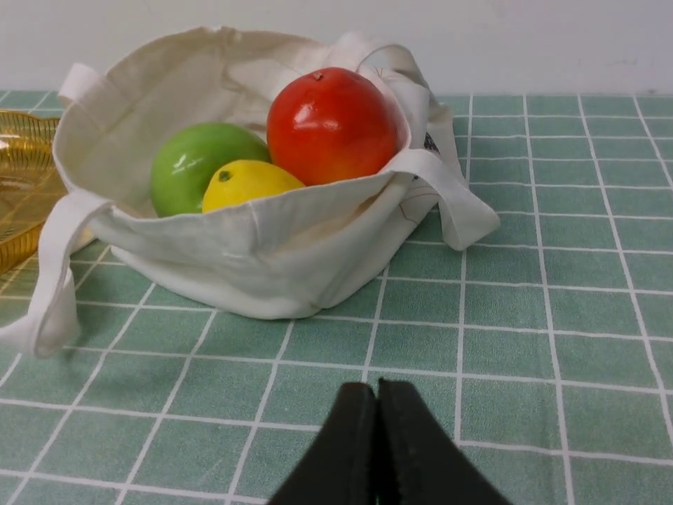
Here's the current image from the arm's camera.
Of the two, pixel column 37, row 170 and pixel column 24, row 384, the one nearest the camera is pixel column 24, row 384.
Looking through the camera, pixel column 200, row 388 is about 30.2 centimetres away.
Pixel column 399, row 292 sits 35.0 centimetres from the camera.
